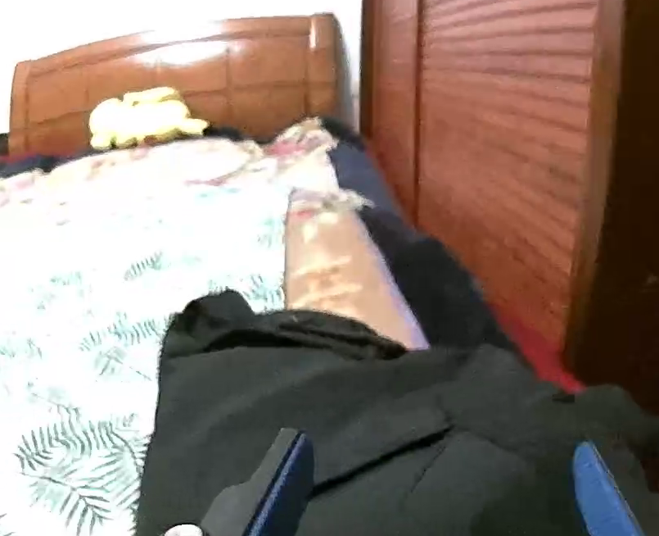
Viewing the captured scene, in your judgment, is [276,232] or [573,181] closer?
[573,181]

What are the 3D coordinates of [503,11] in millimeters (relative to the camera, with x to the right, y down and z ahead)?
(207, -339, 567)

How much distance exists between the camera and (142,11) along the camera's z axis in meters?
1.884

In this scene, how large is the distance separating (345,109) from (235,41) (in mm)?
561

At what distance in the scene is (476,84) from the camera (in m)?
0.684

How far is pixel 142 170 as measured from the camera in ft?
5.203

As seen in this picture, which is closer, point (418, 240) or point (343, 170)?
point (418, 240)

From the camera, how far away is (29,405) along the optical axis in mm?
485

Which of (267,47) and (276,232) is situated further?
(267,47)

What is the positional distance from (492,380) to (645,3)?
341mm

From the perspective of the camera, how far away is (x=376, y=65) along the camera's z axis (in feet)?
5.139

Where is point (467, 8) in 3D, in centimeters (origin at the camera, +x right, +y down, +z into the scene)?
(19.3, -40.8, 69.1)

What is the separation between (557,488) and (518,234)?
0.491 m

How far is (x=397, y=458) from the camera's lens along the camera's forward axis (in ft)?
0.553

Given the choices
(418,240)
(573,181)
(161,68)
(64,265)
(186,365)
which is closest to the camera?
(186,365)

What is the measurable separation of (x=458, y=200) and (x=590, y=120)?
42.3cm

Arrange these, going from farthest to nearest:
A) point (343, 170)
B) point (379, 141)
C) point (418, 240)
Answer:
point (379, 141) → point (343, 170) → point (418, 240)

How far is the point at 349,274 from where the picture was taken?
23.53 inches

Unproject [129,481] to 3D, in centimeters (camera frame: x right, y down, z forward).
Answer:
(-17.6, 17.0, 37.3)

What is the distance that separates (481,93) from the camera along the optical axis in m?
0.670

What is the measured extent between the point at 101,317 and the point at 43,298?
17.6 cm

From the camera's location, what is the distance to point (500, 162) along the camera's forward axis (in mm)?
623

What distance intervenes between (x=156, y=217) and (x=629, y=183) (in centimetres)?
93.8
